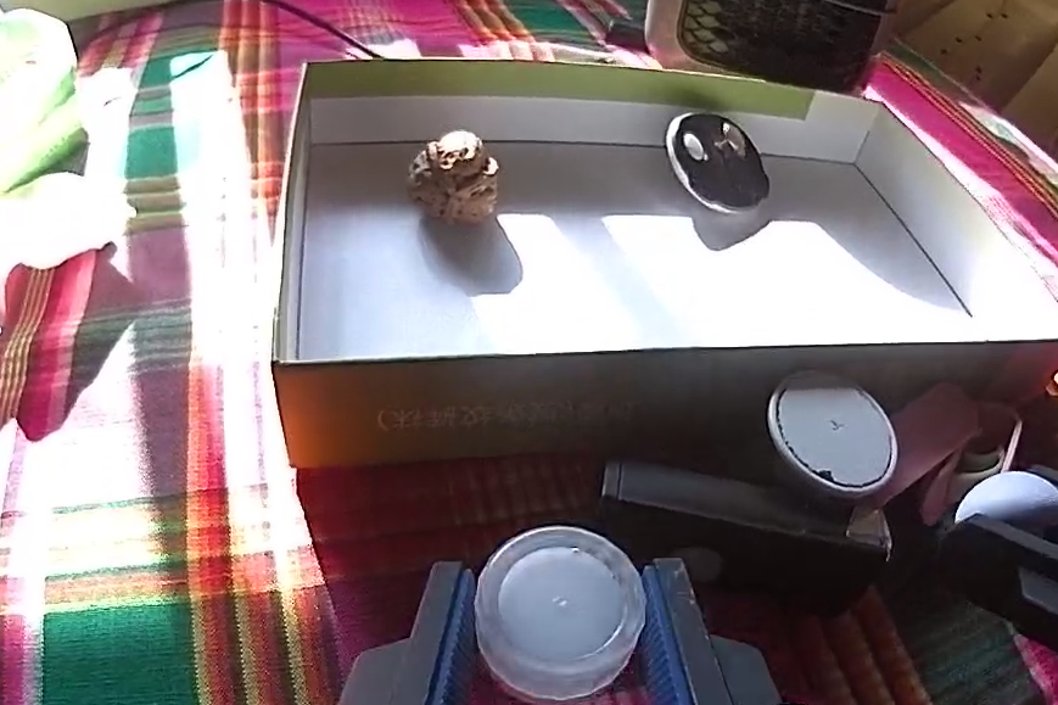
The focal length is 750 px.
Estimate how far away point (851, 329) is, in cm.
23.4
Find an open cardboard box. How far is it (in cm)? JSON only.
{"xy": [651, 401], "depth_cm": 17.3}
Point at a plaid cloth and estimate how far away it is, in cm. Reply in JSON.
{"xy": [66, 583], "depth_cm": 13.8}
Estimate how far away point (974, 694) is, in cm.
15.4
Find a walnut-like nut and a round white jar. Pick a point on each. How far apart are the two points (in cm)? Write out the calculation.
Walnut-like nut: at (453, 175), depth ≈ 21.6 cm
Round white jar: at (560, 627), depth ≈ 11.1 cm
Offset in the image plane ≈ 10.5 cm
Depth offset = 21.6 − 11.1 = 10.5 cm
Total distance = √(offset in the image plane² + depth offset²) = √(10.5² + 10.5²) = 14.8 cm
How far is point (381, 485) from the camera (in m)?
0.170
